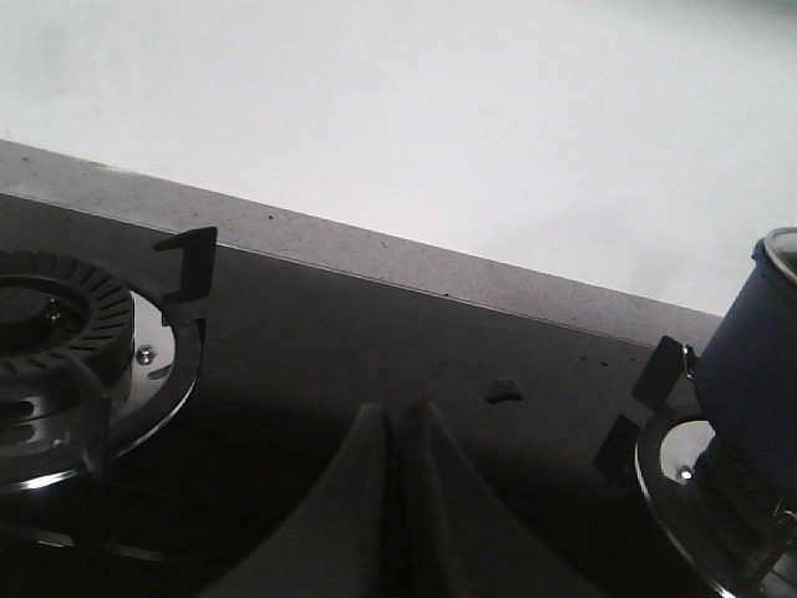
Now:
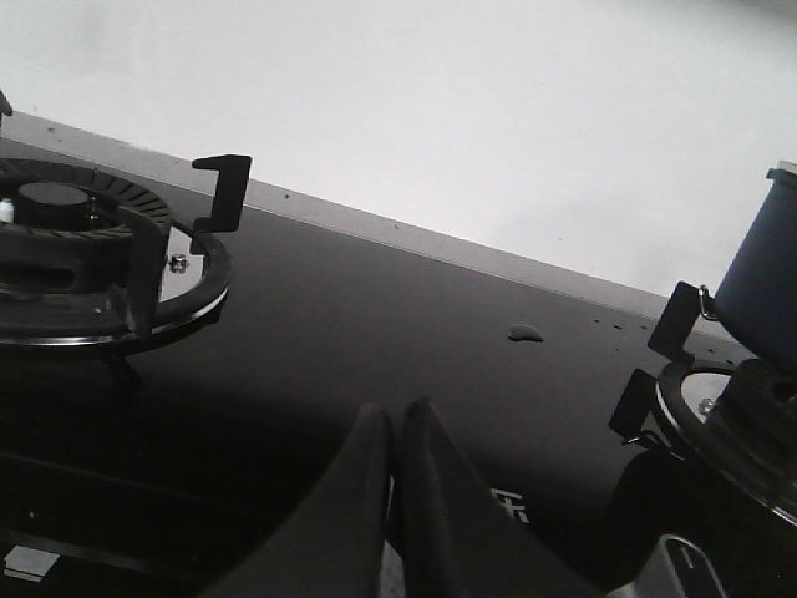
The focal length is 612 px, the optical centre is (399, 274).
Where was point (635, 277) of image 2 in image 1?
[632, 283]
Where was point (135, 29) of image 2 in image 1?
[100, 49]
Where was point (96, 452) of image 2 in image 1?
out of view
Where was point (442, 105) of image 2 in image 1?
[428, 119]
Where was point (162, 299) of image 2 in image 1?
[123, 415]
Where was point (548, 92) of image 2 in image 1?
[541, 103]
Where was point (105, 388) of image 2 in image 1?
[65, 540]
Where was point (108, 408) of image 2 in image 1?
[67, 568]
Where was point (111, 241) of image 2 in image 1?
[66, 369]
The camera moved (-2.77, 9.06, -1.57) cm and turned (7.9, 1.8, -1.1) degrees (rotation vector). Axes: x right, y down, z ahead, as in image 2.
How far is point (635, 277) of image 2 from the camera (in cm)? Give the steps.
Match in image 1: (632, 283)
Lens distortion: small
With the camera's turn undone = (632, 283) rotated by (-7.9, -1.8, 1.1) degrees = (612, 372)
Parallax in y = 372 − 277 = 95 px
Pixels from centre = 372 − 274 = 98 px
Depth = (focal length × move down − pixels from centre × move ahead) ÷ parallax = (612 × 9.06 − 98 × (-1.57)) ÷ 95 = (5544.72 − (-153.86)) ÷ 95 = 5698.58 ÷ 95 = 60.0 cm
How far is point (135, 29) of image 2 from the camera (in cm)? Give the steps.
Match in image 1: (100, 49)
Lens distortion: small
With the camera's turn undone = (100, 49) rotated by (-7.9, -1.8, 1.1) degrees = (92, 132)
Parallax in y = 132 − 29 = 103 px
Pixels from centre = 132 − 274 = -142 px
Depth = (focal length × move down − pixels from centre × move ahead) ÷ parallax = (612 × 9.06 − (-142) × (-1.57)) ÷ 103 = (5544.72 − 222.94) ÷ 103 = 5321.78 ÷ 103 = 51.7 cm
